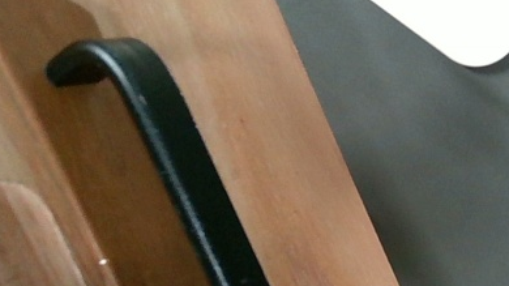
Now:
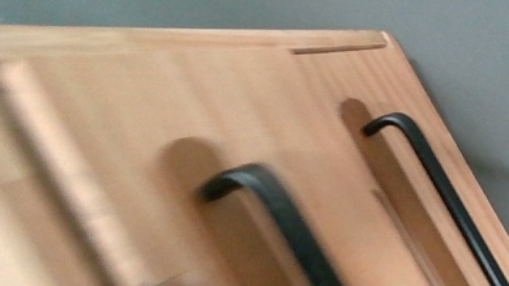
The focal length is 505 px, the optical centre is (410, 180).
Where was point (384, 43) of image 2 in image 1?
hidden
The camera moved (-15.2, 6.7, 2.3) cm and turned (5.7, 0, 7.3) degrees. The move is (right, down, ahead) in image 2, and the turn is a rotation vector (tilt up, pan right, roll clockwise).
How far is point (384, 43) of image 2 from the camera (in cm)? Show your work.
Match in image 1: hidden, so can't triangulate
Depth by eye ~ 41.5 cm
